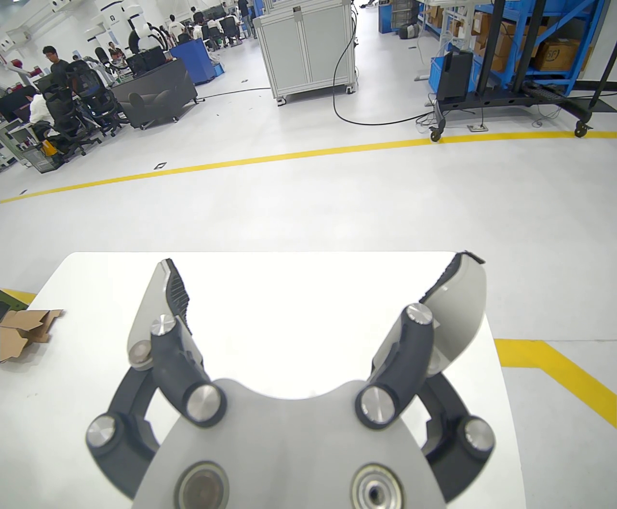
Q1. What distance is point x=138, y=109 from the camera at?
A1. About 9.1 ft

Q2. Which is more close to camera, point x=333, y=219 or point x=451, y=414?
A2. Point x=451, y=414

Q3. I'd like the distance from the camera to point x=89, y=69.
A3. About 8.0 ft

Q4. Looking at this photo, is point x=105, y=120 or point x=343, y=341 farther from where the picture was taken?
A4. Point x=105, y=120

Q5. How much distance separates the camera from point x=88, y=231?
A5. About 6.2 ft

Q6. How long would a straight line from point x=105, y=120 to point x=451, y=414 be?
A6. About 14.8 ft

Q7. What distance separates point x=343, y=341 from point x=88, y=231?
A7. About 8.0 ft

